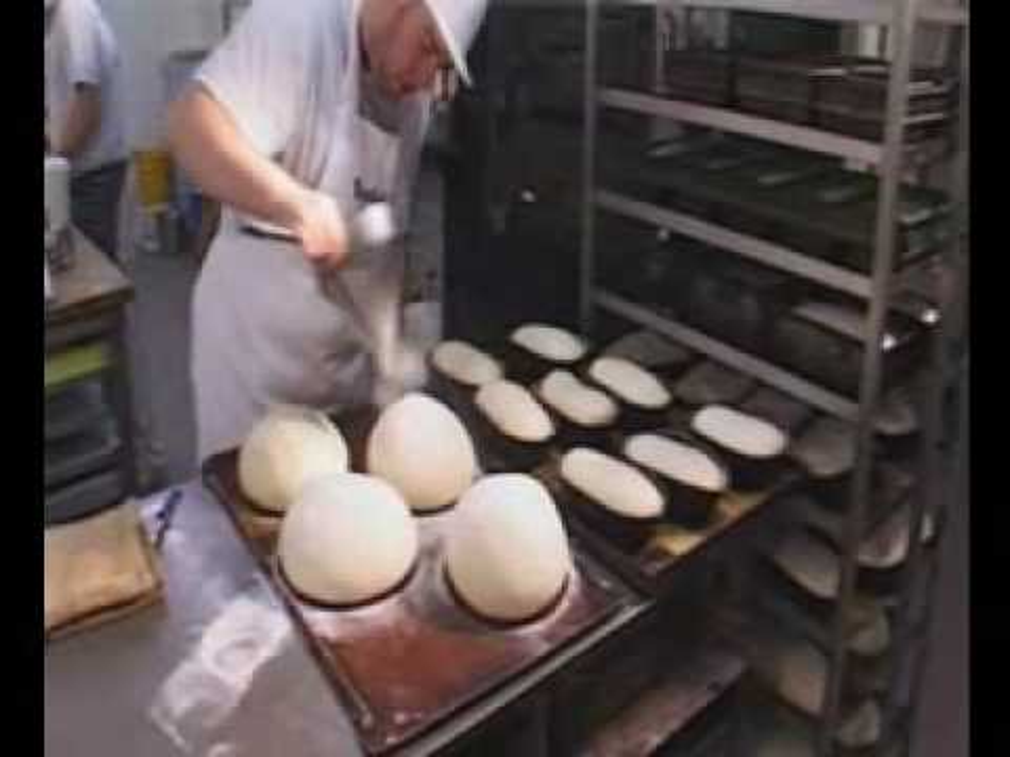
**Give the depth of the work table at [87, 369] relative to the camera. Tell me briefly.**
3.74 m.

